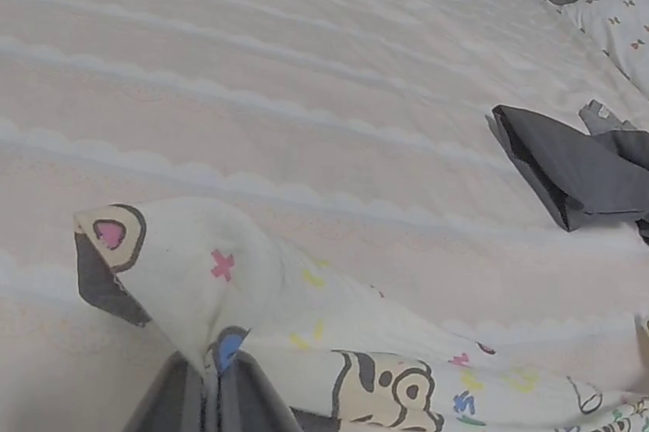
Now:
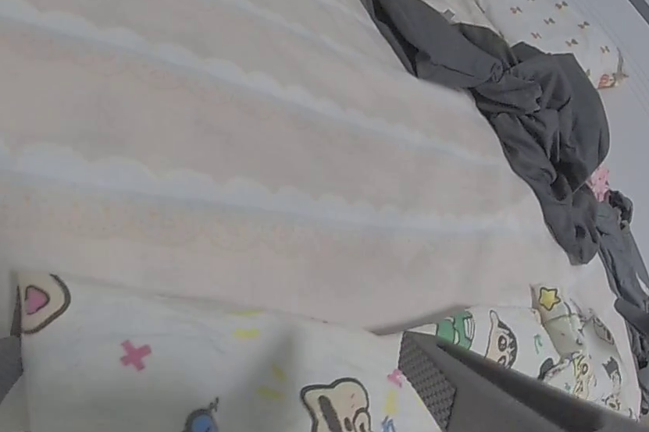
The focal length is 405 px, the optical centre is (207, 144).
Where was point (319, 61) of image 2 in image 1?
[442, 262]
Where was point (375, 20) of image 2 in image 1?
[513, 159]
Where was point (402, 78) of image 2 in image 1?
[550, 239]
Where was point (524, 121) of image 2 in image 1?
out of view
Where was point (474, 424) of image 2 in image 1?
on the gripper
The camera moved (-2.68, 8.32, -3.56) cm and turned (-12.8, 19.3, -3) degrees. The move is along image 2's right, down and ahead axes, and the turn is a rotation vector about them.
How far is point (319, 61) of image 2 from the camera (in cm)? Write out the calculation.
In image 1: (442, 262)
Lens distortion: too large to triangulate
Depth ~ 29.0 cm
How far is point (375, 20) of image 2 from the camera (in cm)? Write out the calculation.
In image 1: (513, 159)
Lens distortion: too large to triangulate
Depth ~ 41.4 cm
